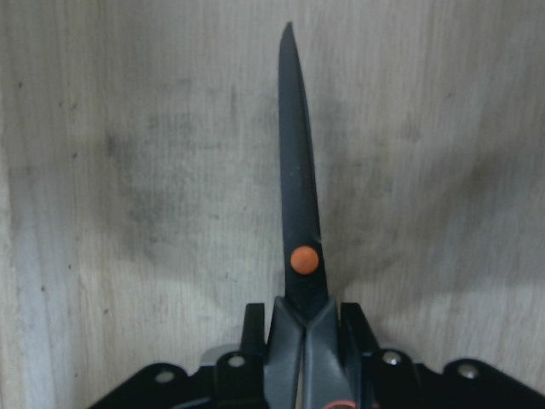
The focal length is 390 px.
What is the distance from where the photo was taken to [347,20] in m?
0.142

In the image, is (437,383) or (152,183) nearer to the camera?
(437,383)

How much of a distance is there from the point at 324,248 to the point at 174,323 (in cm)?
7.0

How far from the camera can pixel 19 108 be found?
0.127 metres

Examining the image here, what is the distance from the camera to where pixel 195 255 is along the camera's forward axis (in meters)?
0.160

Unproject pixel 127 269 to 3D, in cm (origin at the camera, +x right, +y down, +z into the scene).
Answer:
(-6.2, 2.7, 16.3)

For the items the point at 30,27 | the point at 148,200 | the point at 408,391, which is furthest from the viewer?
the point at 148,200

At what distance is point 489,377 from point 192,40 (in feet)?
0.468

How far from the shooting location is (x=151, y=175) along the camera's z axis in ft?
0.510

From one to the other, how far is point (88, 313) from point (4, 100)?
9.0cm

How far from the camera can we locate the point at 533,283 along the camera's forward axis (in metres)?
0.158

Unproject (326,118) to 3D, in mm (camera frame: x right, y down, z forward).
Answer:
(19, -32, 148)

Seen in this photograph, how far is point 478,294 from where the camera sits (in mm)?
159

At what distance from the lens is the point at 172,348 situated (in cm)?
16.6

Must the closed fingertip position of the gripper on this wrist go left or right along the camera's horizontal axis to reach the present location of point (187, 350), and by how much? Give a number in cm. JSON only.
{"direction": "left", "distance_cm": 4.9}

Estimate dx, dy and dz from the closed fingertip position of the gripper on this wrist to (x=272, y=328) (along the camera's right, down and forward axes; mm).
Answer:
(-13, -16, -26)

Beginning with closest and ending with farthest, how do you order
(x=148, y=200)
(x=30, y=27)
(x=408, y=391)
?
(x=408, y=391) → (x=30, y=27) → (x=148, y=200)

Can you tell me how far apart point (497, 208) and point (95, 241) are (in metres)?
0.161

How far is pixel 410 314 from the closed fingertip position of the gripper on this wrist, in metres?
0.045

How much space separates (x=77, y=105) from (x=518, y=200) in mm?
174

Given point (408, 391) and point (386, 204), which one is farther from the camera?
point (386, 204)

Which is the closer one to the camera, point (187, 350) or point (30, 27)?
point (30, 27)

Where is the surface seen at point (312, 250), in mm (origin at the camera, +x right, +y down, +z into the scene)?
(12, 16, 133)

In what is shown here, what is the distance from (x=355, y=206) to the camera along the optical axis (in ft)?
0.502

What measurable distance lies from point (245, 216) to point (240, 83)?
0.166ft

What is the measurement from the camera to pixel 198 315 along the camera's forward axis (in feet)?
0.536
